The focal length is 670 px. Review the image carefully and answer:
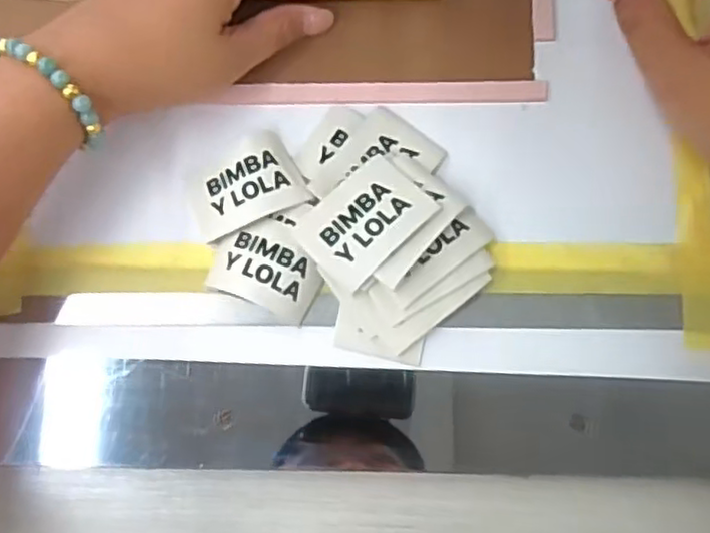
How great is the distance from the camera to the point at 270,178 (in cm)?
31.4

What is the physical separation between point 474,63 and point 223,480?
0.239 meters

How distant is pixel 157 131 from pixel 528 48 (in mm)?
188

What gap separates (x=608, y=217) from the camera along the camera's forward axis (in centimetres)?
32.9

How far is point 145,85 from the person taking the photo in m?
0.287

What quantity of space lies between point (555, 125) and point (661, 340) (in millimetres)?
111

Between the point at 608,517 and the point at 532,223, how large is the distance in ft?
0.459

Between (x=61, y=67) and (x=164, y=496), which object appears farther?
(x=164, y=496)

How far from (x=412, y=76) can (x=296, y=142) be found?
0.068m

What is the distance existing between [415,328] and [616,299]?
0.094 m

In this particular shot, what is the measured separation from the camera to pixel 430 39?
1.133 feet

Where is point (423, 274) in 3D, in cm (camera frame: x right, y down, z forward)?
(3.0, 0.3, 31.1)

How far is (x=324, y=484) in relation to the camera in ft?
1.047

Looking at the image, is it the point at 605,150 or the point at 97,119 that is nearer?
the point at 97,119

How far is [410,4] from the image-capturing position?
346 mm

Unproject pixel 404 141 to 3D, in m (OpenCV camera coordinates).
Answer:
(0.023, -0.060, 0.330)

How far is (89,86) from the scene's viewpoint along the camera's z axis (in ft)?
0.894

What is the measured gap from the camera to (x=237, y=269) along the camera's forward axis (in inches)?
12.05

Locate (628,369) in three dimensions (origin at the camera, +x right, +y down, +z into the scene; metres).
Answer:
(0.124, 0.047, 0.324)

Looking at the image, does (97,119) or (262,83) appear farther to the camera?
(262,83)

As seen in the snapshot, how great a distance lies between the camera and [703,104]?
0.288 metres
